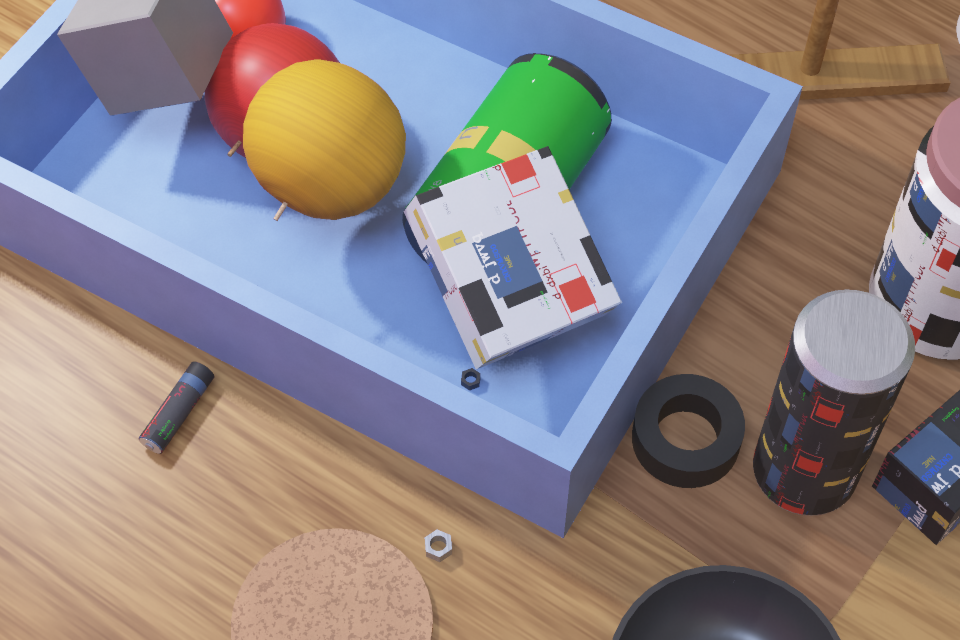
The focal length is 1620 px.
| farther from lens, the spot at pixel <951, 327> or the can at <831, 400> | The spot at pixel <951, 327>. |
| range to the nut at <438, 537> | 0.799 m. |
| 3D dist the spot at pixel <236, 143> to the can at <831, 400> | 0.356 m. |
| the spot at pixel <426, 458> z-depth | 0.815 m. |
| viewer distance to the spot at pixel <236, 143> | 0.876 m. |
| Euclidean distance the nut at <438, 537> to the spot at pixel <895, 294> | 0.265 m. |
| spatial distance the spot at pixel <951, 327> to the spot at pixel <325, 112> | 0.333 m. |
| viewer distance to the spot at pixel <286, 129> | 0.788 m. |
